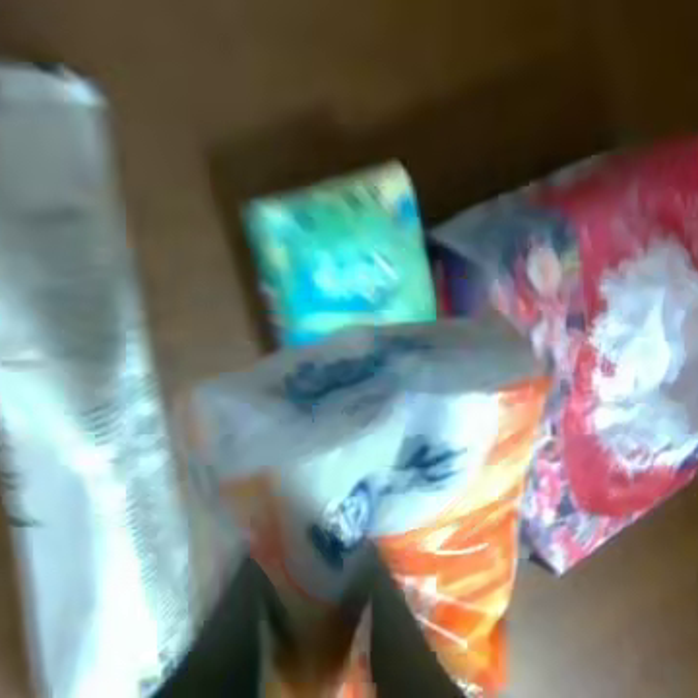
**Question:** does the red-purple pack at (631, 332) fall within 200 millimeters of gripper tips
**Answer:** Yes.

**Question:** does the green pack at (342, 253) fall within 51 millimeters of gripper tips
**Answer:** No.

